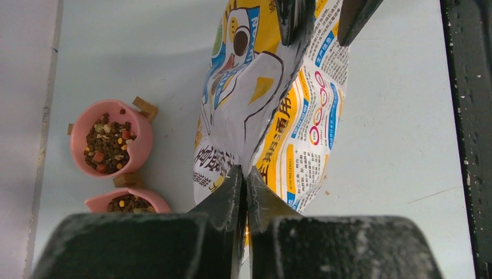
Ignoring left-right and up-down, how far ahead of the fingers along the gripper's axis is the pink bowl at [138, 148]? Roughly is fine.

16 cm

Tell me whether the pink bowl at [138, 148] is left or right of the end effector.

left

